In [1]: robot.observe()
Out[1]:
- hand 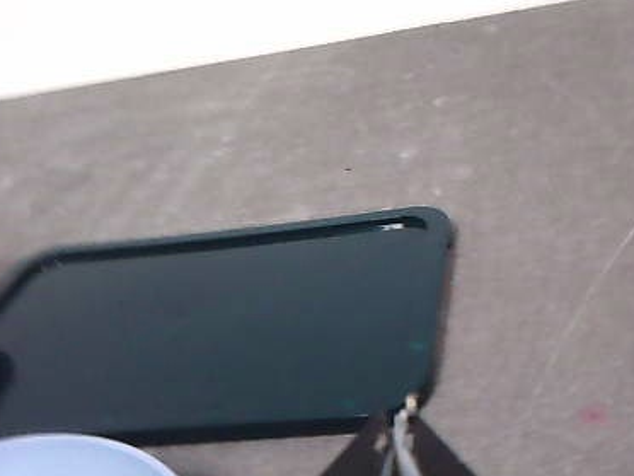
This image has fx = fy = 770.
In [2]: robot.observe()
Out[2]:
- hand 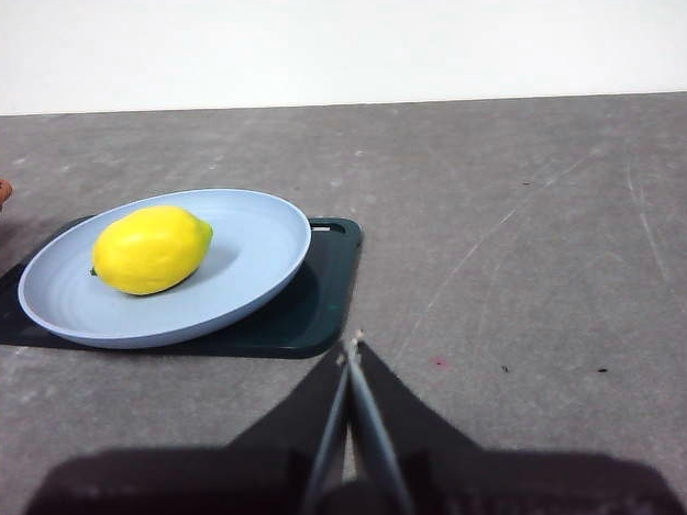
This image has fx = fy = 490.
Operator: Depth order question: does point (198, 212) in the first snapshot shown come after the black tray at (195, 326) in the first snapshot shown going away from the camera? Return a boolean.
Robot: True
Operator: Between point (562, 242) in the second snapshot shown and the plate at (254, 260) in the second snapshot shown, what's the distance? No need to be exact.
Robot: About 24 centimetres.
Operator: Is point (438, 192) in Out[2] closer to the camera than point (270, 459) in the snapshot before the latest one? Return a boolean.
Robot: False
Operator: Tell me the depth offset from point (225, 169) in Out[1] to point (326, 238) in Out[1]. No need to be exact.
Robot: About -13 centimetres.
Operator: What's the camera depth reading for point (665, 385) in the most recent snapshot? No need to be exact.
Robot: About 26 centimetres.
